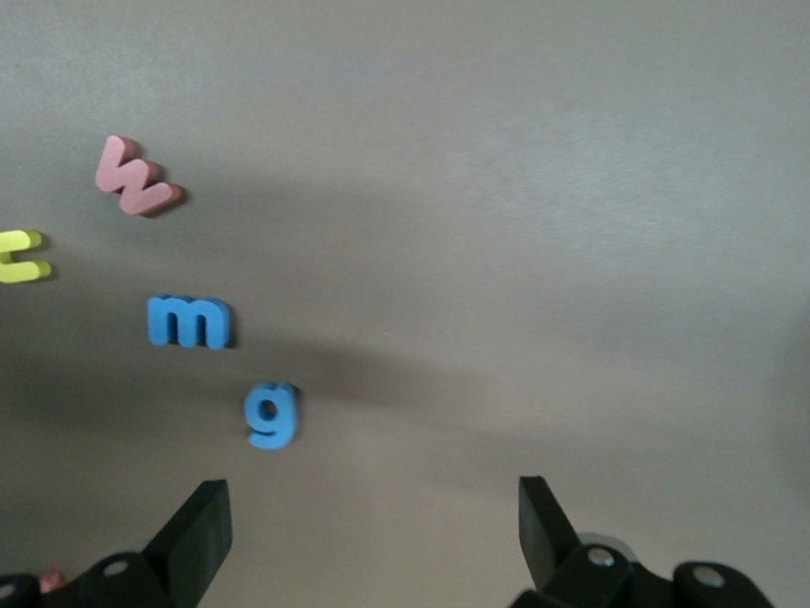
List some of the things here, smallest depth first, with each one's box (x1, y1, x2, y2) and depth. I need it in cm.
pink plastic piece: [95, 136, 184, 215]; 21.7 cm
yellow letter: [0, 229, 51, 284]; 22.4 cm
blue letter m: [147, 295, 230, 350]; 23.3 cm
blue letter g: [244, 383, 297, 450]; 25.1 cm

